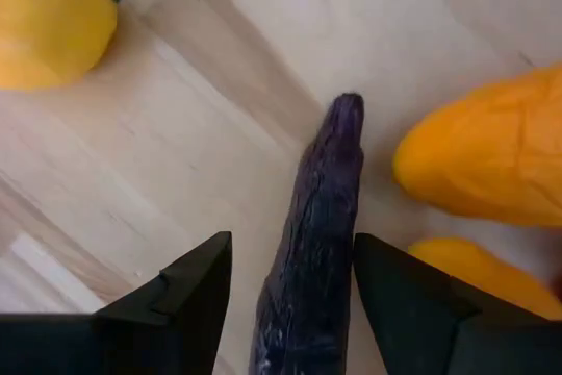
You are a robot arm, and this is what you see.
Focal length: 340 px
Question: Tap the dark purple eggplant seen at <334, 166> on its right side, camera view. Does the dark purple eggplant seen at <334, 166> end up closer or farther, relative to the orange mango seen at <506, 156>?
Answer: farther

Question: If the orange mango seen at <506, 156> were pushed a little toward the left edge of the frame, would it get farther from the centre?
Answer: no

